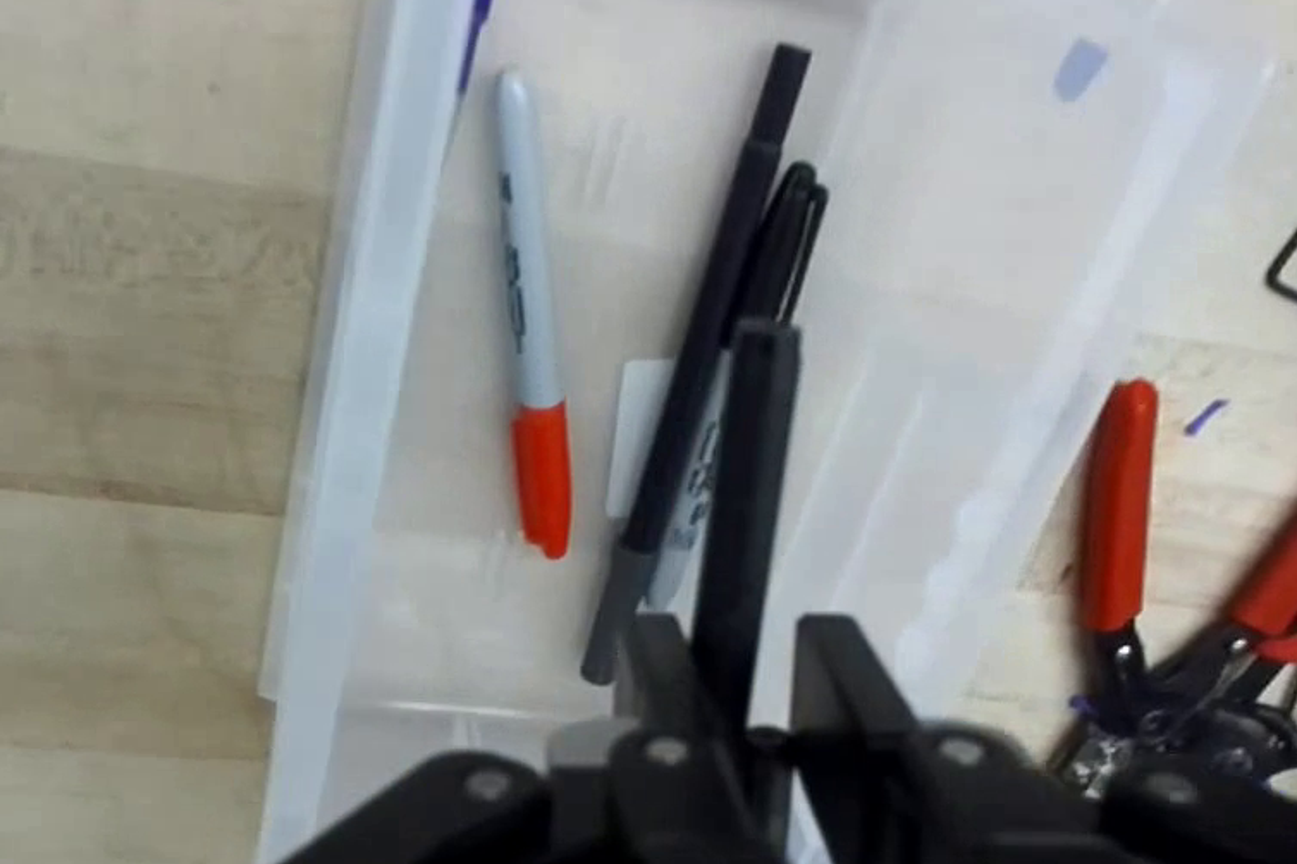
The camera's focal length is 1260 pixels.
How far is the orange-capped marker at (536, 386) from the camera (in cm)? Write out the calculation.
Physical size ~ 13.2 cm
Endpoints: (511, 72), (550, 558)
Size in the image = sqrt((550 - 511)**2 + (558 - 72)**2) = 488 px
Depth = focal length * physical size / size in the image = 1260 * 13.2 / 488 = 34.1 cm
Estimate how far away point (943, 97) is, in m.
0.328
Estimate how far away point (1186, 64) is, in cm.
21.3
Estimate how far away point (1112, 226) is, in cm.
22.9
